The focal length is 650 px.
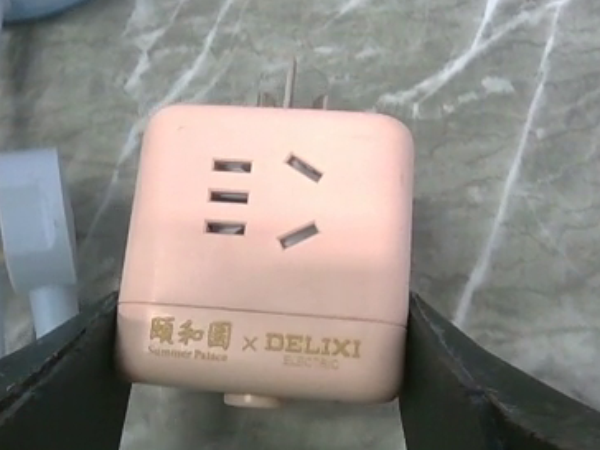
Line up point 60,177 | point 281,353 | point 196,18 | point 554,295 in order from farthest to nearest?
point 196,18
point 554,295
point 60,177
point 281,353

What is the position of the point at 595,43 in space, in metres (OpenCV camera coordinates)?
(0.087, -0.053, 0.193)

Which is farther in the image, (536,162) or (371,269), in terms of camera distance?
(536,162)

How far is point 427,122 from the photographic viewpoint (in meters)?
0.189

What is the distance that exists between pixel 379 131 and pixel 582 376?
0.093 meters

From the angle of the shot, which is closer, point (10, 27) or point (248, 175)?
point (248, 175)

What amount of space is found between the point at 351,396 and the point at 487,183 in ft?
0.291

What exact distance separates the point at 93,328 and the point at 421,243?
95 millimetres

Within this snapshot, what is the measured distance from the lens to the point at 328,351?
0.119m

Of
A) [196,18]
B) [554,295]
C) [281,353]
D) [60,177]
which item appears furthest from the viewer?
[196,18]

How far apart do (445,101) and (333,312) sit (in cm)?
9.5

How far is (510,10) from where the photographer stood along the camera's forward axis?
0.196m

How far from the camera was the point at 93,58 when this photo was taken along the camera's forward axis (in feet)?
0.653

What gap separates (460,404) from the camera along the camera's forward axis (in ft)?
0.297

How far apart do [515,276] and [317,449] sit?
7.1 centimetres

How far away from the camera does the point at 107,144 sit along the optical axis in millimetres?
192

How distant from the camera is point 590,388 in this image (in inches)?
6.72

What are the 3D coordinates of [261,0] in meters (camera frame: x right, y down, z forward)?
(-0.012, -0.069, 0.201)

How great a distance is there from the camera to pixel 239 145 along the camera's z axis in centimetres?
12.9

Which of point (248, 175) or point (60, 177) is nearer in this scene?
point (248, 175)

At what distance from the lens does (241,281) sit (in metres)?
0.122

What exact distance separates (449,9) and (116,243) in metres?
0.121

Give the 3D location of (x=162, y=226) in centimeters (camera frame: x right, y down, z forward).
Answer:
(-2.7, 0.0, 12.6)
